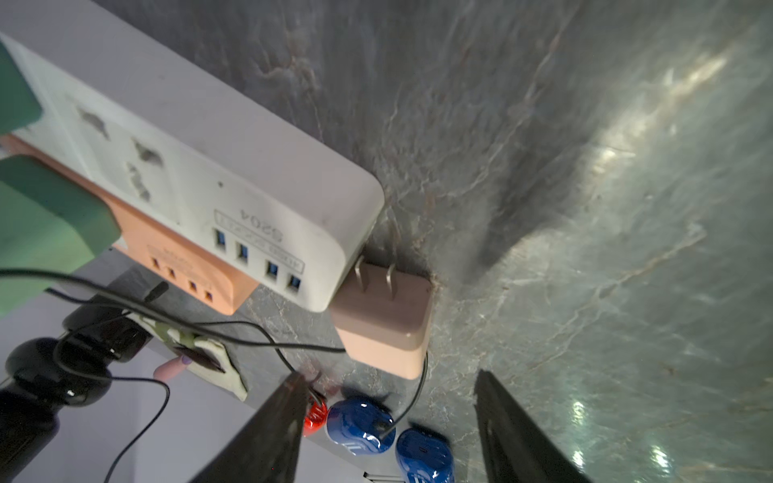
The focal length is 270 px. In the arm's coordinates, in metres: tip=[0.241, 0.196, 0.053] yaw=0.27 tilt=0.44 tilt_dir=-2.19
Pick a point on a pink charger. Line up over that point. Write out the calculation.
Pink charger: pixel (385, 322)
Where the gripper would land: (405, 340)
Gap right in the image ≈ -0.009 m
Gap up in the image ≈ 0.006 m
Image right, in the arm's axes = (cos(yaw), sin(yaw)) = (cos(0.27), sin(0.27)) = (0.964, 0.267)
Image up, in the arm's axes = (-sin(yaw), cos(yaw)) = (-0.267, 0.964)
Move = gap right × image right + gap up × image up = -0.009 × (0.964, 0.267) + 0.006 × (-0.267, 0.964) = (-0.010, 0.003) m
Goal = tip + move = (0.241, 0.196) + (-0.010, 0.003) = (0.231, 0.199) m
Length of the move = √((-0.010)² + 0.003²) = 0.010 m
Lined up to begin with (within 0.02 m)? 0.010 < 0.02, so yes
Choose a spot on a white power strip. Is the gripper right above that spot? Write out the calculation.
White power strip: pixel (234, 196)
Where the gripper would land: (405, 340)
Gap right in the image ≈ -0.054 m
Gap up in the image ≈ 0.055 m
Image right, in the arm's axes = (cos(yaw), sin(yaw)) = (cos(0.27), sin(0.27)) = (0.964, 0.267)
Image up, in the arm's axes = (-sin(yaw), cos(yaw)) = (-0.267, 0.964)
Move = gap right × image right + gap up × image up = -0.054 × (0.964, 0.267) + 0.055 × (-0.267, 0.964) = (-0.067, 0.039) m
Goal = tip + move = (0.241, 0.196) + (-0.067, 0.039) = (0.174, 0.235) m
Length of the move = √((-0.067)² + 0.039²) = 0.078 m
Lined up (within 0.02 m)? 0.078 ≥ 0.02, so no
